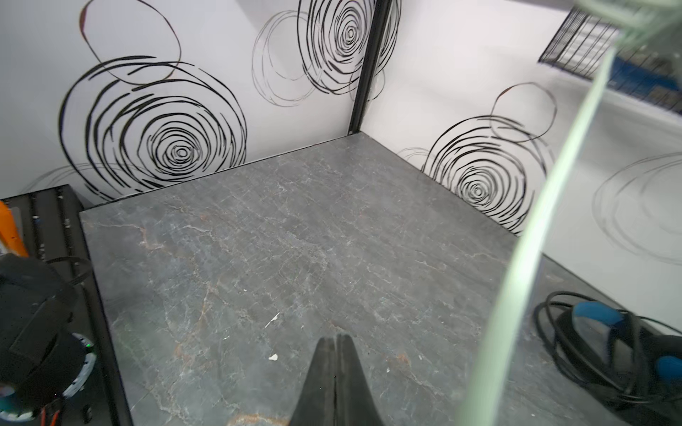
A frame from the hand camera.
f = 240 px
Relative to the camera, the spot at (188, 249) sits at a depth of 15 inches.
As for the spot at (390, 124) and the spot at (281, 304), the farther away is the spot at (390, 124).
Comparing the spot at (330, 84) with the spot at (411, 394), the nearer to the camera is the spot at (411, 394).
